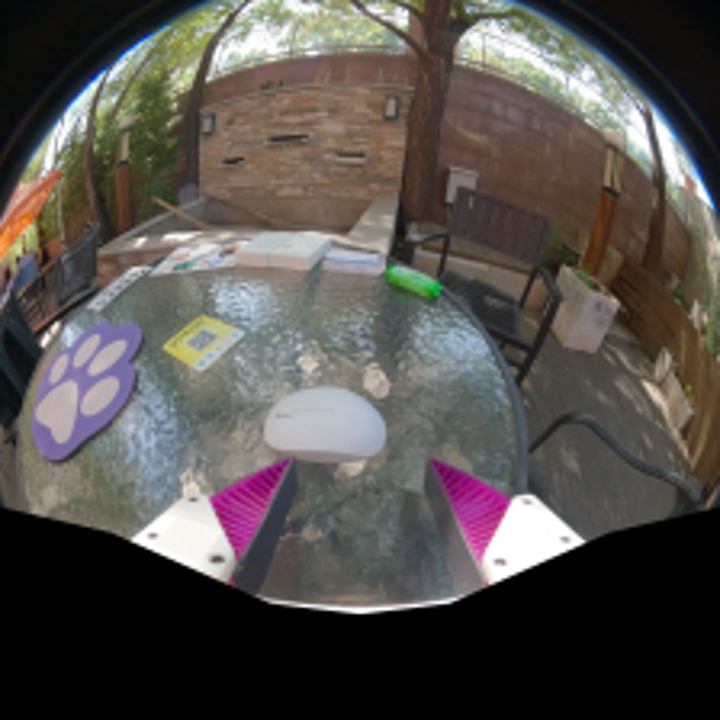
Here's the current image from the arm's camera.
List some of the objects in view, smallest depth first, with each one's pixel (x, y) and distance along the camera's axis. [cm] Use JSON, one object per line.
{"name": "white computer mouse", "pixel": [329, 422], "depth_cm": 20.4}
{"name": "yellow card", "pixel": [204, 339], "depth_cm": 31.1}
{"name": "green bottle", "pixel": [409, 278], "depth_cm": 44.0}
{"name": "white box", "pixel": [271, 249], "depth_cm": 46.9}
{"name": "black metal chair", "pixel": [499, 226], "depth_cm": 108.6}
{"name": "white box", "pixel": [583, 319], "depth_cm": 152.9}

